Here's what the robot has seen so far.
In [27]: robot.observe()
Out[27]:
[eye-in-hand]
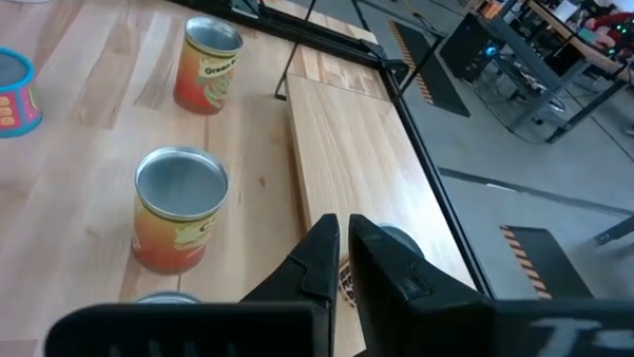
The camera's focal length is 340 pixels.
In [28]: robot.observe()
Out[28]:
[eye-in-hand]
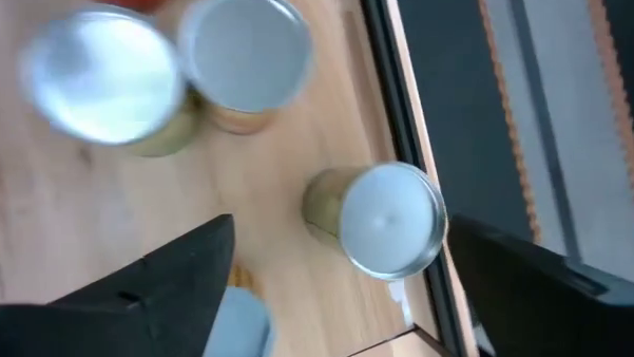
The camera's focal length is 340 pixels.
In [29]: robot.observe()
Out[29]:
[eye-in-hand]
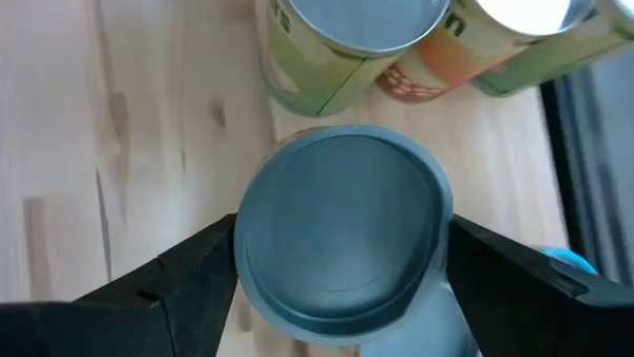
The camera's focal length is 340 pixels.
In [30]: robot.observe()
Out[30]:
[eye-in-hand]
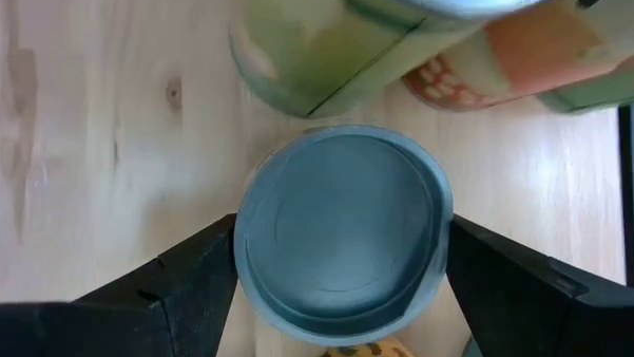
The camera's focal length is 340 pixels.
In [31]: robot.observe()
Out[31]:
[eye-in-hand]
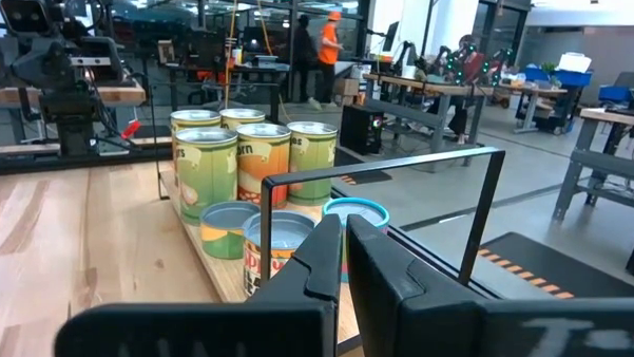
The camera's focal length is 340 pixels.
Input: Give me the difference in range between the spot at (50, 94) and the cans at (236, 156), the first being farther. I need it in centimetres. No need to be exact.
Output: Looks like 19 centimetres.
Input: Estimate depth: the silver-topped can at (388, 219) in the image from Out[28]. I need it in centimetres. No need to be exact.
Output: The depth is 20 centimetres.
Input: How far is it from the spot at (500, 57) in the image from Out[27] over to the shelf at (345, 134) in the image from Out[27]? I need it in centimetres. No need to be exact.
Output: ~376 centimetres
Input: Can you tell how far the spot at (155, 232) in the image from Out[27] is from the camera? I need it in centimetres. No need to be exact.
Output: 26 centimetres, roughly.
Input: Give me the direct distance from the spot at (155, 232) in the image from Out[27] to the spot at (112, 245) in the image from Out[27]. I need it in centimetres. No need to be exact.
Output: That's roughly 7 centimetres.
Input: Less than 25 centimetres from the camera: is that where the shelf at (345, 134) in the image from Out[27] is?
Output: No.
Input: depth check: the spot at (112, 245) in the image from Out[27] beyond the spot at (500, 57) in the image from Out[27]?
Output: No.
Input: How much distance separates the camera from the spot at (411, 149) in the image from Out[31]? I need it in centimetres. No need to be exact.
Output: About 408 centimetres from the camera.
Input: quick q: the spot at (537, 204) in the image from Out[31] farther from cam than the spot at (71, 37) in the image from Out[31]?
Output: Yes.
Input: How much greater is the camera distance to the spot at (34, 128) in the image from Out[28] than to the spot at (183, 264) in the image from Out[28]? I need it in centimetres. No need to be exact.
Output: It's 21 centimetres deeper.
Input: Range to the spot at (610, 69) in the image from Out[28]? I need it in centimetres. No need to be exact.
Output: Roughly 151 centimetres from the viewpoint.
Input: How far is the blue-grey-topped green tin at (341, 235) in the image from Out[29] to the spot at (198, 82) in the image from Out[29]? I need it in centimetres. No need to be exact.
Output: Around 19 centimetres.
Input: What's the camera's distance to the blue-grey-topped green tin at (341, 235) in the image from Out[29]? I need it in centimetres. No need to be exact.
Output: The camera is 11 centimetres from the blue-grey-topped green tin at (341, 235) in the image from Out[29].
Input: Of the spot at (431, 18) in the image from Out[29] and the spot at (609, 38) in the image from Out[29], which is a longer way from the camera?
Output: The spot at (609, 38) in the image from Out[29] sits farther back.
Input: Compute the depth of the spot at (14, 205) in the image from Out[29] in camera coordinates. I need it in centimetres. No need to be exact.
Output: About 22 centimetres.
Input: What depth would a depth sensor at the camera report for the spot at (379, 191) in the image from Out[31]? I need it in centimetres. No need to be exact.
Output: 292 centimetres or so.
